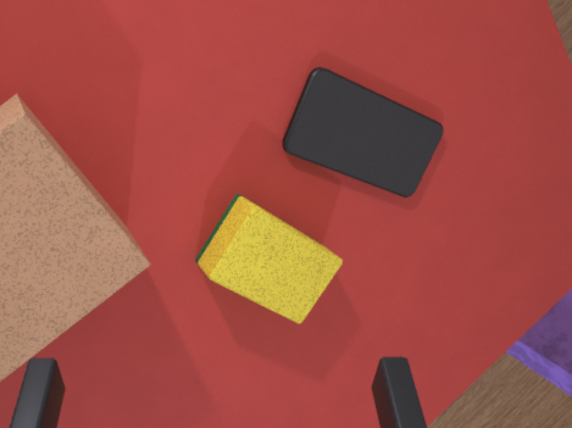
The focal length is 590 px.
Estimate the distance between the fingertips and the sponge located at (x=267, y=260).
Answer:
About 345 millimetres.
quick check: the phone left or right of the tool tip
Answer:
Right.
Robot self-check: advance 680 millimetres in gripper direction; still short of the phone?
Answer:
No.
